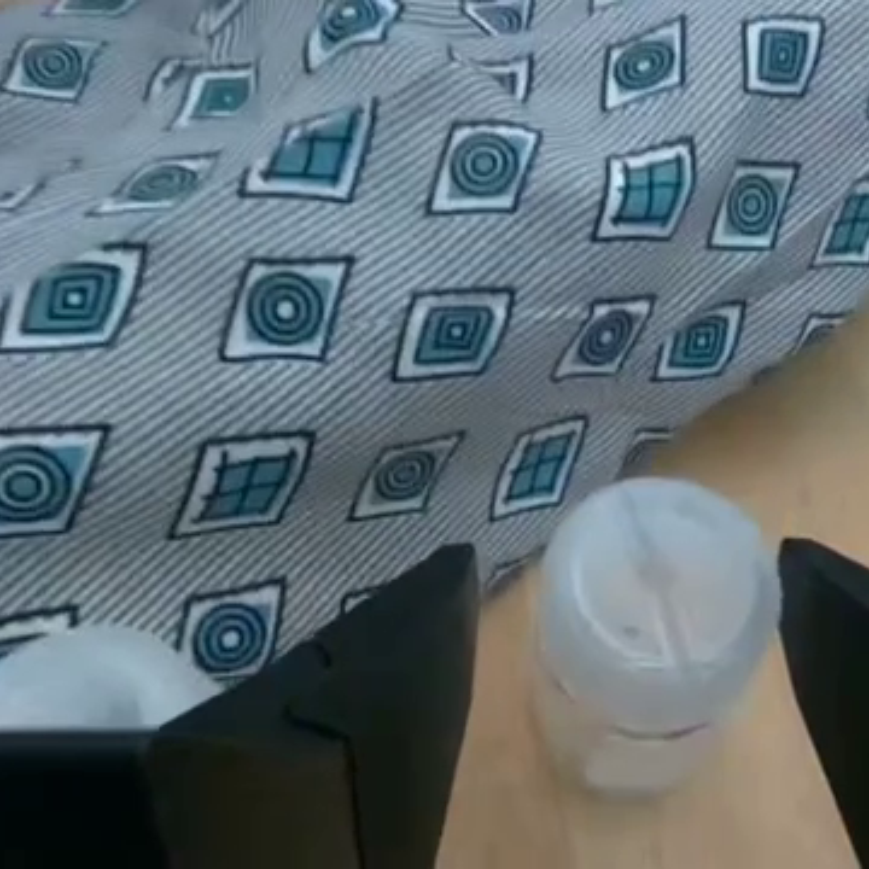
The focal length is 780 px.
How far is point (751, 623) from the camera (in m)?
0.106
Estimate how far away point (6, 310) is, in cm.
12.0
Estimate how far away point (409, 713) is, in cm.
7.2
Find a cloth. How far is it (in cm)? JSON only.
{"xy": [281, 278], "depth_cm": 12.7}
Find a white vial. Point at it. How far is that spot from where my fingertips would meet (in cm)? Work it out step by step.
Where the fingertips would meet: pixel (623, 569), depth ≈ 10.9 cm
White vial: pixel (660, 592), depth ≈ 10.8 cm
Forward = object depth - fingertip depth = 10.8 - 10.9 = -0.1 cm
Right of the fingertips ≈ 0.5 cm
Down from the fingertips ≈ 0.3 cm
Total distance = √(forward² + right² + down²) = √((-0.1)² + 0.5² + 0.3²) = 0.6 cm
